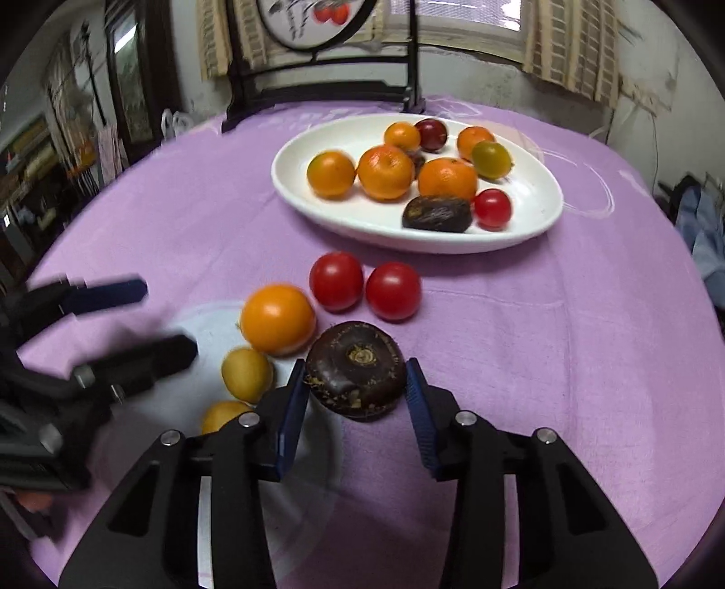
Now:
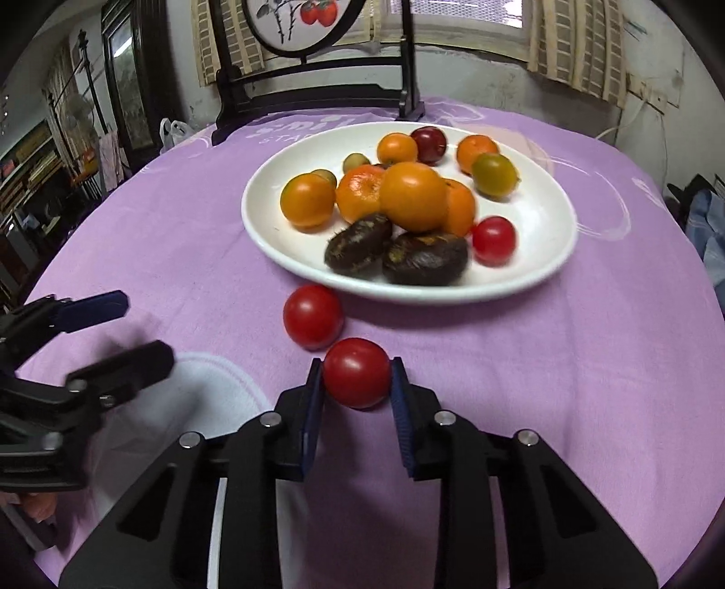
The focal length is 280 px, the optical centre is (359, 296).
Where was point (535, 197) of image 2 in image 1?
[527, 178]
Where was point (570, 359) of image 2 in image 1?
[563, 306]
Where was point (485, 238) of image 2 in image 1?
[485, 206]
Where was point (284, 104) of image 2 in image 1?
[292, 97]
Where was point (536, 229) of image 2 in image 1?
[528, 203]
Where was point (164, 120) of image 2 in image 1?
[166, 113]
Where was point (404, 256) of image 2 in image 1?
[421, 211]
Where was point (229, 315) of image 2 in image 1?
[260, 268]
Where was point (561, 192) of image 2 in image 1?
[550, 174]
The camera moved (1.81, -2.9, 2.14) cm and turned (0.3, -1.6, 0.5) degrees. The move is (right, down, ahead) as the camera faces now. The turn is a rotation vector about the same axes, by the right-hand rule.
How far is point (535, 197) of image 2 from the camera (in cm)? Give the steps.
Same point in image 1: (527, 178)
Lens distortion: too large to triangulate
Depth by eye ~ 19.4 cm
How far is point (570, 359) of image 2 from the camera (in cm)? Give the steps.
Same point in image 1: (563, 306)
Lens distortion: too large to triangulate
Depth by eye ~ 11.8 cm
